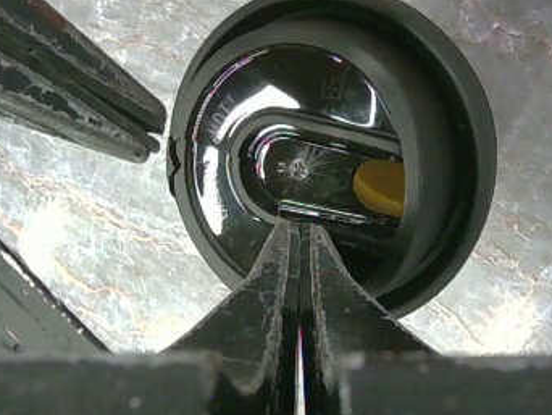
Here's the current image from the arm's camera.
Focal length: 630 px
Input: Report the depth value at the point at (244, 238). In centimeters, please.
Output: around 16.3cm
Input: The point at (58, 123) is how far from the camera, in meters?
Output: around 0.104m
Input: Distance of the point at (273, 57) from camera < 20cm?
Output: yes
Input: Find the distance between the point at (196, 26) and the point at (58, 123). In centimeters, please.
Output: around 20.5cm
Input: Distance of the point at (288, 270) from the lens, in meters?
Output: around 0.113m
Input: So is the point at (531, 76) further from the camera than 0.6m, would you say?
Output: no
